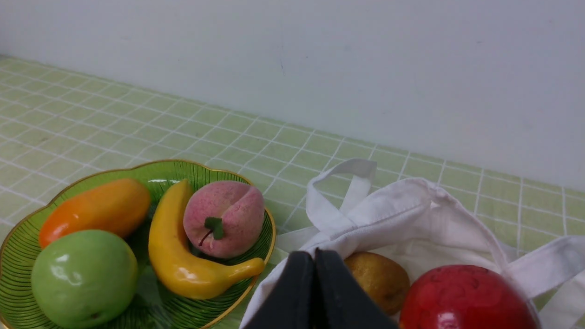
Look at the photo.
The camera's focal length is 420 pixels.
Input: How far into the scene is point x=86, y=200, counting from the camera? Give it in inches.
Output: From the viewpoint of this photo, point x=86, y=200 is 16.4 in away.
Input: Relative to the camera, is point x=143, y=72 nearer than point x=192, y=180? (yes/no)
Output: no
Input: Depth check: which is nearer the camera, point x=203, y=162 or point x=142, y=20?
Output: Of point x=203, y=162 and point x=142, y=20, nearest the camera position is point x=203, y=162.
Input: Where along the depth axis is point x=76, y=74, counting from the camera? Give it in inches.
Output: Relative to the camera, point x=76, y=74 sits at a depth of 31.8 in.
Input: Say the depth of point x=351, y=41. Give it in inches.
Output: Relative to the camera, point x=351, y=41 sits at a depth of 21.7 in.
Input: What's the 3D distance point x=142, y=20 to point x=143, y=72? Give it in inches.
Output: The distance separating point x=142, y=20 and point x=143, y=72 is roughly 3.8 in.
